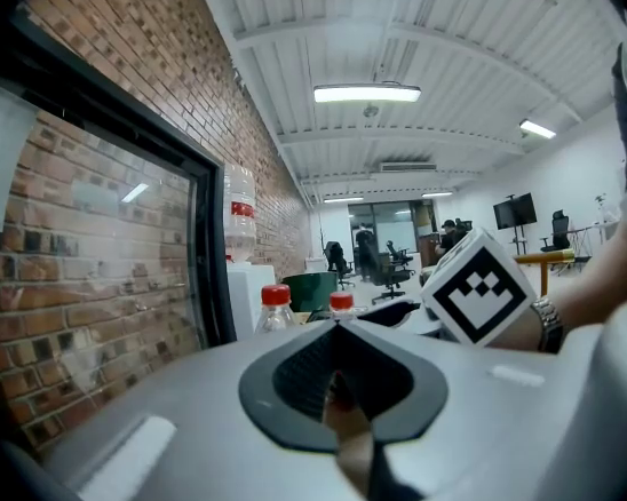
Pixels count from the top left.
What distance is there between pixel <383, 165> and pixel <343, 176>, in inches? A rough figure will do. around 38 inches
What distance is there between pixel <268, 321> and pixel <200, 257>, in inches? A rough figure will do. around 6 inches
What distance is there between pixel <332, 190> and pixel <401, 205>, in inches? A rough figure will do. around 71 inches
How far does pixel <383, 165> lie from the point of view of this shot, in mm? around 3280 millimetres
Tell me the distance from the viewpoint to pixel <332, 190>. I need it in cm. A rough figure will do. around 411 centimetres
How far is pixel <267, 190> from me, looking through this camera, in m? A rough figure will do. around 1.83 metres
